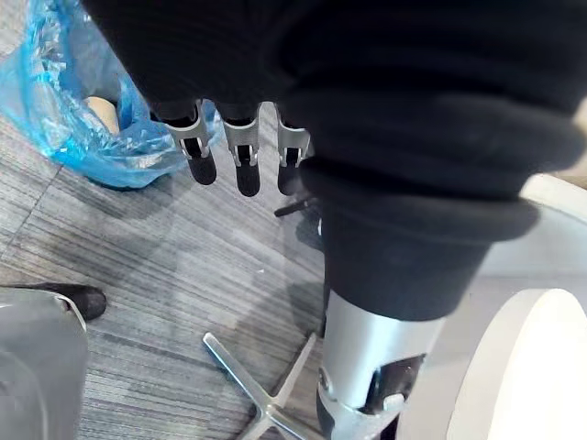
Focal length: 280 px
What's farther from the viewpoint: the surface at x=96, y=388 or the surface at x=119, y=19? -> the surface at x=96, y=388
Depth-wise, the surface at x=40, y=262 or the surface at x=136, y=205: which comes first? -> the surface at x=40, y=262
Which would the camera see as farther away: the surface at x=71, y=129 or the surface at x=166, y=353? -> the surface at x=166, y=353
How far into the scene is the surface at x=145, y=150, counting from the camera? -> about 16 inches
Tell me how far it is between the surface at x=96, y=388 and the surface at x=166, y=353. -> about 5 inches
